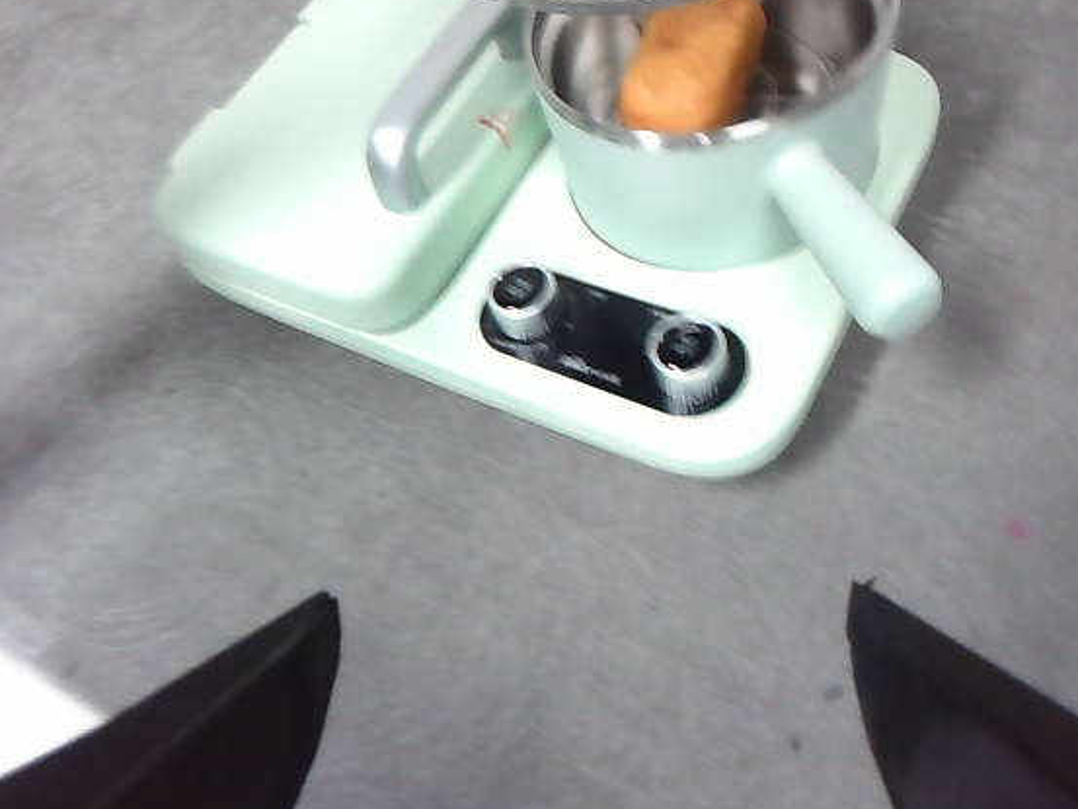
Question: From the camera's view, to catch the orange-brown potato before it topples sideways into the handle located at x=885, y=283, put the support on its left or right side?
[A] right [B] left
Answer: [A] right

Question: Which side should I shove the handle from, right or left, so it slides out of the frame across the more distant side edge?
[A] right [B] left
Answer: [A] right

